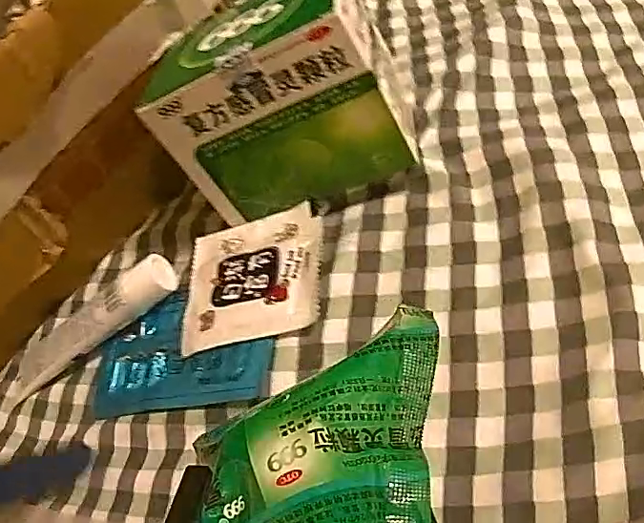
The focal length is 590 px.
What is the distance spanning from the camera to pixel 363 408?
0.105m

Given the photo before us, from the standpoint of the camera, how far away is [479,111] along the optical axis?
0.847ft

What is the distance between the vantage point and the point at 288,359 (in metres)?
0.215

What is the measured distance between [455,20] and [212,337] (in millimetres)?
223

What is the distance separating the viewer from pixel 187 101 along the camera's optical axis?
0.708ft

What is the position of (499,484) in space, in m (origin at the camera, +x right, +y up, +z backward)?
(0.053, -0.065, -0.159)

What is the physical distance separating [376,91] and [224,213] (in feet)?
0.292

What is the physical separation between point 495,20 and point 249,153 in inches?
6.28

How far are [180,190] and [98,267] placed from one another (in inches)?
2.51

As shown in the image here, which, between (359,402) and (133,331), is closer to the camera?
(359,402)

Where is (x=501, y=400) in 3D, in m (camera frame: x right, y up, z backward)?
(0.057, -0.043, -0.176)

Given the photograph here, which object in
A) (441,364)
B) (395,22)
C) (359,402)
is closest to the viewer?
(359,402)

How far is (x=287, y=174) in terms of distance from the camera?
0.793 ft

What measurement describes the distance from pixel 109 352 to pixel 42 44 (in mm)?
142

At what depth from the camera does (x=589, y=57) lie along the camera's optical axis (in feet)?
0.849

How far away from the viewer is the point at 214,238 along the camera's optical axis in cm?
26.5

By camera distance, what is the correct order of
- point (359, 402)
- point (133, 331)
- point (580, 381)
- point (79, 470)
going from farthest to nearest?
1. point (133, 331)
2. point (79, 470)
3. point (580, 381)
4. point (359, 402)

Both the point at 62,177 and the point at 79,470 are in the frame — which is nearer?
the point at 79,470

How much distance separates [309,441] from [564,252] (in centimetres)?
13.6

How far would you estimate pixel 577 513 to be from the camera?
0.142m

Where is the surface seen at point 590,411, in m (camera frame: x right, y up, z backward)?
(0.081, -0.043, -0.159)

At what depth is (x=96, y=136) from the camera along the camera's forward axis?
26.6 cm

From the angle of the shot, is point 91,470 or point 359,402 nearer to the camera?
point 359,402
